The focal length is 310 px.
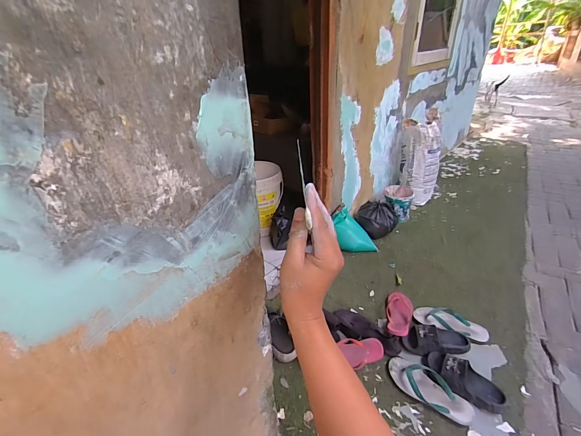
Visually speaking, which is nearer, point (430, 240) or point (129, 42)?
point (129, 42)

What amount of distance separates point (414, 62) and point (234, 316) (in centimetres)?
196.5

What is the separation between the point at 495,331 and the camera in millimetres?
1149

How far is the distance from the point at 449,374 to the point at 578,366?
0.529 m

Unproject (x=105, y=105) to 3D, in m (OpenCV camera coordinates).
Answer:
(-0.157, -0.095, 0.262)

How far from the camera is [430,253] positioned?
1530 mm

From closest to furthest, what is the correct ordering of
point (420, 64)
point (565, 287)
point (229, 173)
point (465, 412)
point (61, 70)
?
1. point (61, 70)
2. point (229, 173)
3. point (465, 412)
4. point (565, 287)
5. point (420, 64)

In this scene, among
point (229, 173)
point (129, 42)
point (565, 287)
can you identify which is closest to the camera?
point (129, 42)

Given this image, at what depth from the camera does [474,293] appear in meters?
1.303

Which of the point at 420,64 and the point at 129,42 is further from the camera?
the point at 420,64

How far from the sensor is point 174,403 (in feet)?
1.473

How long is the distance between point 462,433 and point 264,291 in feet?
2.565

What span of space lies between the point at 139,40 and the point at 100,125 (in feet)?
0.265

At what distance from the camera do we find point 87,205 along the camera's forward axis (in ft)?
0.908

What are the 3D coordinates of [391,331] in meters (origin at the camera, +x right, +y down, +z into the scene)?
(0.360, 0.406, 1.107)

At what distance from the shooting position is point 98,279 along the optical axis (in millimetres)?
306

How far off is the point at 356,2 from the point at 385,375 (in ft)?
4.765

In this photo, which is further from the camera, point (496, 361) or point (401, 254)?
point (401, 254)

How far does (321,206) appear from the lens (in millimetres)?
379

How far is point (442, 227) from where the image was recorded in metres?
1.779

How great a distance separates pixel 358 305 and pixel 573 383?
2.394 ft

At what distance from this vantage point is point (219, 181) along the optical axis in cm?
38.1

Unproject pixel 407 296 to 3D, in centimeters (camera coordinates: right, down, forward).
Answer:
(48.3, 32.6, 127.7)
